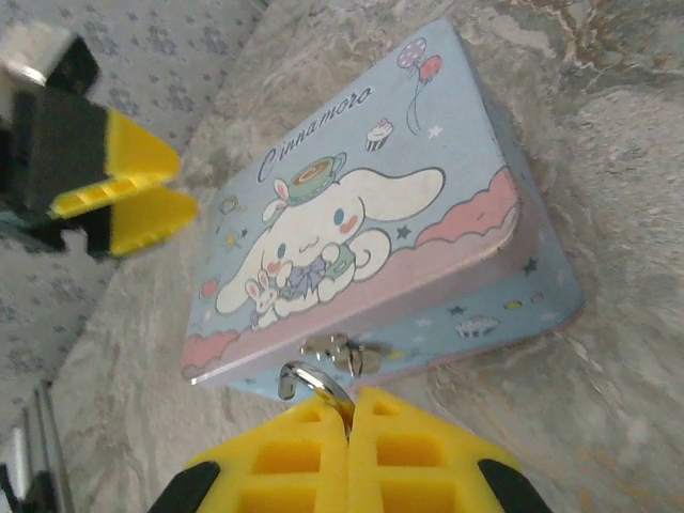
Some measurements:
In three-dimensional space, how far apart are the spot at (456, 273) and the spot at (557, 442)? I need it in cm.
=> The distance is about 8.1 cm.
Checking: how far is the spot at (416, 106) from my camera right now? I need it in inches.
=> Approximately 6.6 in.
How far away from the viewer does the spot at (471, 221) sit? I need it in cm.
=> Estimated at 12.8 cm.
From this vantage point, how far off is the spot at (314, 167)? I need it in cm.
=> It's about 20.1 cm away.
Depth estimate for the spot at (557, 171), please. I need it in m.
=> It's about 0.199 m away.
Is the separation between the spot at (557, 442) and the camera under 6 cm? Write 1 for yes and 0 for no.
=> 0
